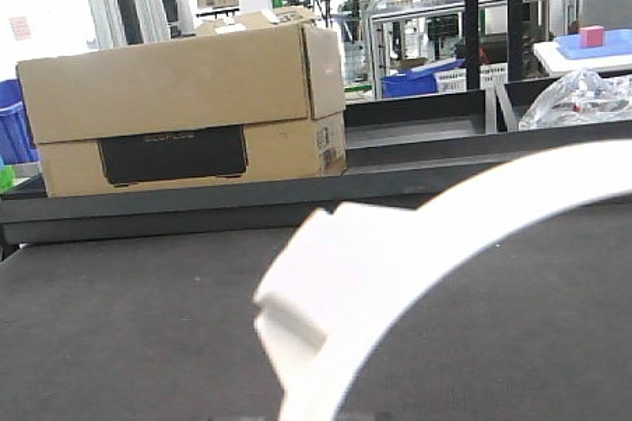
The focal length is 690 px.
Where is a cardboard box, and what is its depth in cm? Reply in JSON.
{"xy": [234, 108], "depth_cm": 100.9}
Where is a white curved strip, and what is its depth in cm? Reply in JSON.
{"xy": [355, 266], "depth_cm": 9.7}
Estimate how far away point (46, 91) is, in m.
1.063
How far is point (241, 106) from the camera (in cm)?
100.5
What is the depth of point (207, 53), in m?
0.988
